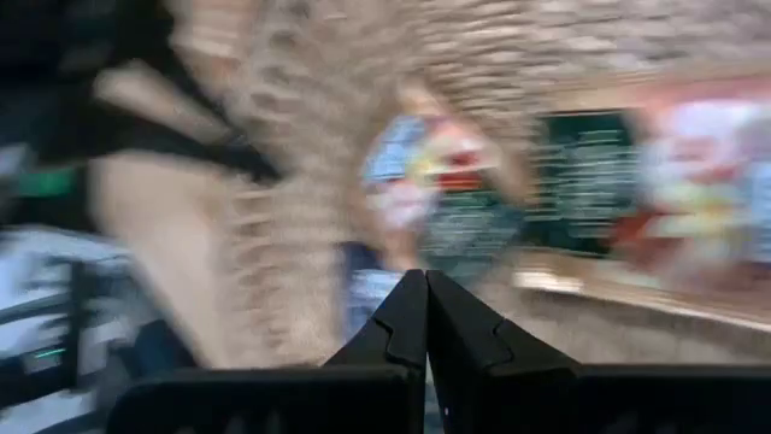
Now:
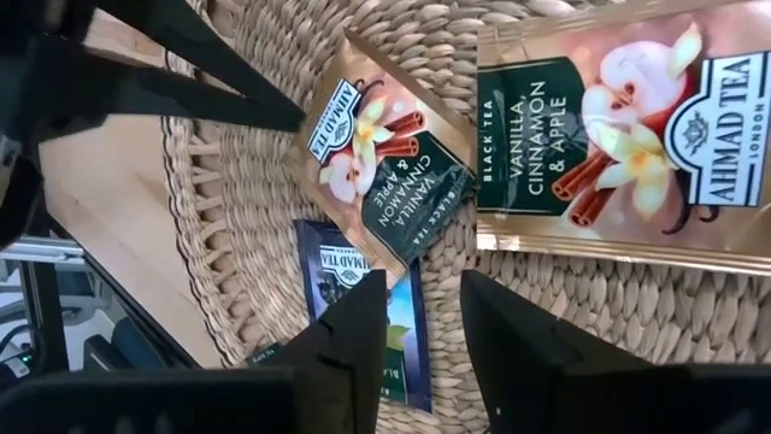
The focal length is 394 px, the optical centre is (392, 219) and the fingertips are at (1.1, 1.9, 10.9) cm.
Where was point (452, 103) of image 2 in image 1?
[512, 143]
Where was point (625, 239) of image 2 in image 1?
[676, 289]
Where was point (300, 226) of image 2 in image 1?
[349, 248]
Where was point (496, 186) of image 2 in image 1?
[551, 226]
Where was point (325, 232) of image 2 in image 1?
[370, 257]
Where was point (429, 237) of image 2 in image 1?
[477, 271]
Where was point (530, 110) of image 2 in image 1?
[593, 157]
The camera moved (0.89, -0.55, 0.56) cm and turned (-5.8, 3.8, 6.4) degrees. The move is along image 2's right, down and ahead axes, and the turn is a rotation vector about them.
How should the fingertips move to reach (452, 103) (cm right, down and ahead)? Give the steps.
Same point in image 1: (512, 143)
Lens distortion: small
With the camera's turn undone = (512, 143) rotated by (5.8, -3.8, -6.4) degrees = (475, 91)
Shift in x = 475 − 452 = 23 px
Pixels from centre = 475 − 392 = 83 px
Depth = (focal length × move right − pixels from centre × move ahead) ÷ shift = (394 × 0.89 − 83 × 0.56) ÷ 23 = (350.66 − 46.48) ÷ 23 = 304.18 ÷ 23 = 13.2 cm
Right of the camera = (x − centre x) × depth ÷ focal length = (452 − 392) × 13.2 ÷ 394 = 2.0 cm
Down from the camera = (y − centre y) × depth ÷ focal length = (103 − 219) × 13.2 ÷ 394 = -3.9 cm
Offset = (right, down, depth) − fingertips = (2.0, -3.9, 13.2) − (1.1, 1.9, 10.9) = (0.9, -5.8, 2.3) cm
Between the fingers? no
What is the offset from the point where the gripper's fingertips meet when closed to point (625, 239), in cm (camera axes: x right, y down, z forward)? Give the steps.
Same point in image 1: (676, 289)
Lens distortion: small
With the camera's turn undone = (676, 289) rotated by (5.8, -3.8, -6.4) degrees = (639, 218)
Shift in y = 218 − 239 = -21 px
Pixels from centre = 218 − 219 = -1 px
Depth = (focal length × move down − pixels from centre × move ahead) ÷ shift = (394 × (-0.55) − (-1) × 0.56) ÷ (-21) = (-216.7 − (-0.56)) ÷ (-21) = -216.14 ÷ (-21) = 10.3 cm
Right of the camera = (x − centre x) × depth ÷ focal length = (625 − 392) × 10.3 ÷ 394 = 6.1 cm
Down from the camera = (y − centre y) × depth ÷ focal length = (239 − 219) × 10.3 ÷ 394 = 0.5 cm
Offset = (right, down, depth) − fingertips = (6.1, 0.5, 10.3) − (1.1, 1.9, 10.9) = (5.0, -1.4, -0.6) cm
Between the fingers? no
